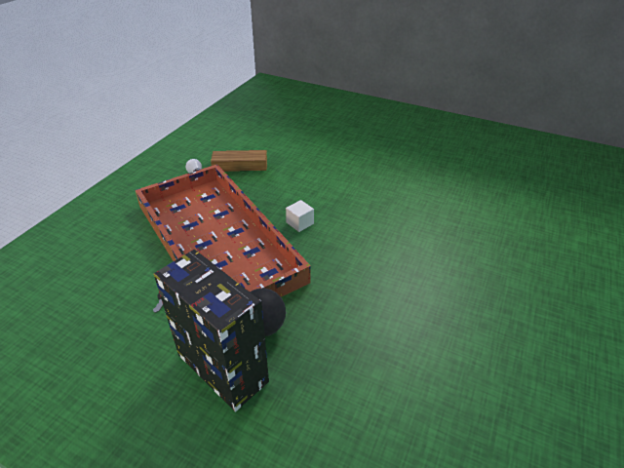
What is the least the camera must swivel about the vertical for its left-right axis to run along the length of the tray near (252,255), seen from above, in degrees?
57
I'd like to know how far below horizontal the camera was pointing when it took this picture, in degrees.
41
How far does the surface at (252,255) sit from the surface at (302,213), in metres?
0.101
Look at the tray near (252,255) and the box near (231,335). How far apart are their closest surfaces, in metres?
0.004
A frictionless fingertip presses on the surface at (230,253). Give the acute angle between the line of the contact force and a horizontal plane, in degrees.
90
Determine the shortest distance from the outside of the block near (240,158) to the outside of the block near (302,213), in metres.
0.140
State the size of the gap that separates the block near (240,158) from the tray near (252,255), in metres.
0.026
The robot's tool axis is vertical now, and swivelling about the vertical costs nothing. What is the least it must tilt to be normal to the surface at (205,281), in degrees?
0
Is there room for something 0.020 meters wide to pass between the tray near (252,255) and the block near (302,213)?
yes
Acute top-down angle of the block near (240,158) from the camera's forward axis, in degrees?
86
